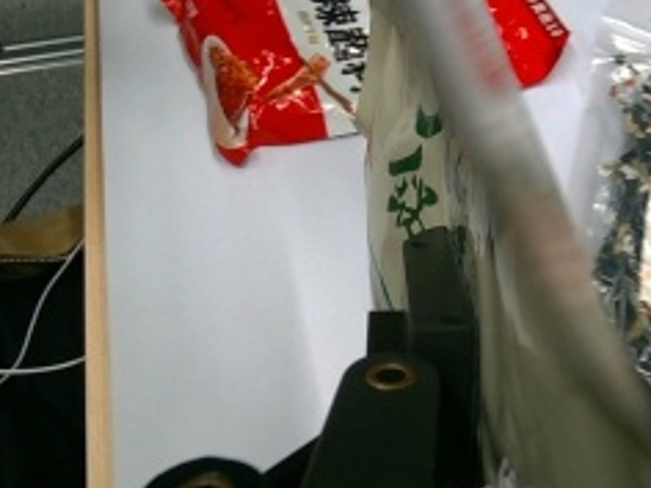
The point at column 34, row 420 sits 13.4in from the camera.
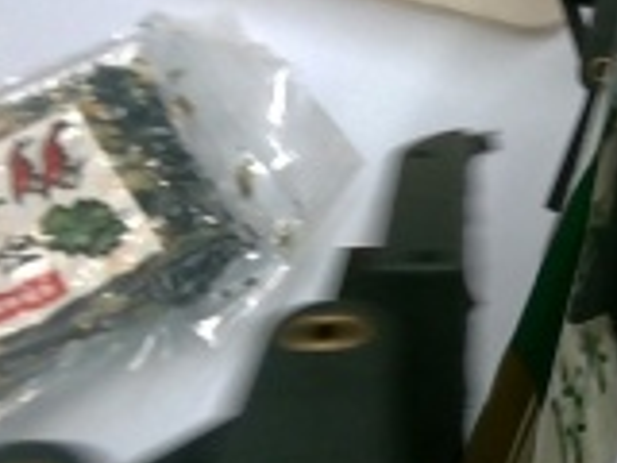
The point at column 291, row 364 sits 3.0in from the camera.
